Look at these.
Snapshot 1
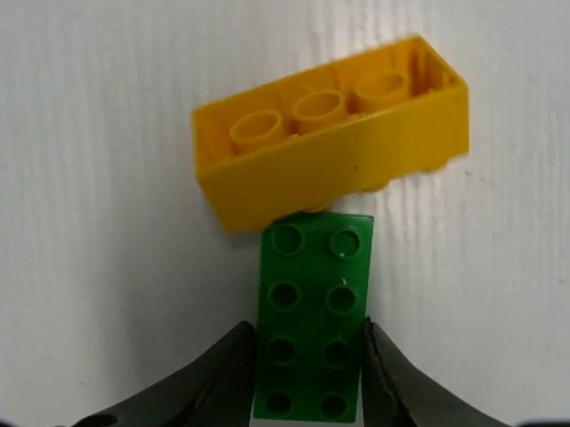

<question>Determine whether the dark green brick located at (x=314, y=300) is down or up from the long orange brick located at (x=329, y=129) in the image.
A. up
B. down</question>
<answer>B</answer>
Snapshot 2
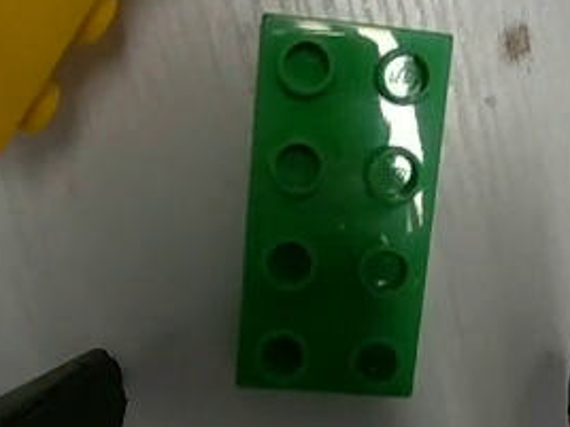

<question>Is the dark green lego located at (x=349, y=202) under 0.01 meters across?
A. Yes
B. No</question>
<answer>B</answer>
